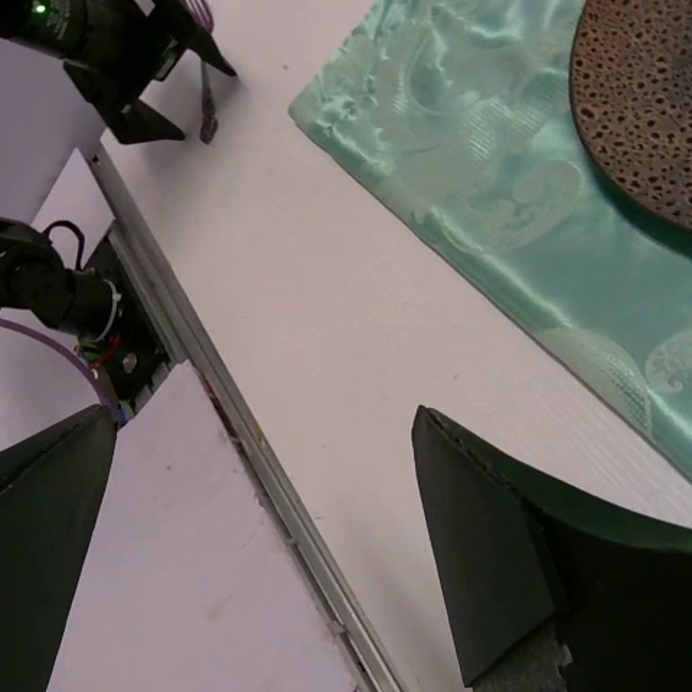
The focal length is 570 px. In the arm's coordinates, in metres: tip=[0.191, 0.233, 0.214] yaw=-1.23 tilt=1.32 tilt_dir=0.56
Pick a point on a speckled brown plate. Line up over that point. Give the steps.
Speckled brown plate: pixel (659, 65)
Where the gripper would land: (520, 487)
Error right in the image ~ 0.103 m
Error up in the image ~ 0.203 m
Image right, in the arm's axes = (cos(yaw), sin(yaw)) = (cos(-1.23), sin(-1.23)) = (0.334, -0.942)
Image up, in the arm's axes = (-sin(yaw), cos(yaw)) = (0.942, 0.334)
Move = error right * image right + error up * image up = 0.103 * (0.334, -0.942) + 0.203 * (0.942, 0.334) = (0.226, -0.029) m
Target = tip + move = (0.191, 0.233) + (0.226, -0.029) = (0.417, 0.204) m
Length of the move = sqrt(0.226**2 + (-0.029)**2) = 0.228 m
Lined up to begin with (within 0.02 m)? 0.228 >= 0.02, so no
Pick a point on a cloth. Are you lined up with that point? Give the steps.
Cloth: pixel (438, 104)
Where the gripper would land: (520, 487)
Error right in the image ~ -0.016 m
Error up in the image ~ 0.253 m
Image right, in the arm's axes = (cos(yaw), sin(yaw)) = (cos(-1.23), sin(-1.23)) = (0.334, -0.942)
Image up, in the arm's axes = (-sin(yaw), cos(yaw)) = (0.942, 0.334)
Move = error right * image right + error up * image up = -0.016 * (0.334, -0.942) + 0.253 * (0.942, 0.334) = (0.233, 0.100) m
Target = tip + move = (0.191, 0.233) + (0.233, 0.100) = (0.424, 0.333) m
Length of the move = sqrt(0.233**2 + 0.100**2) = 0.254 m
Lined up (within 0.02 m)? 0.254 >= 0.02, so no
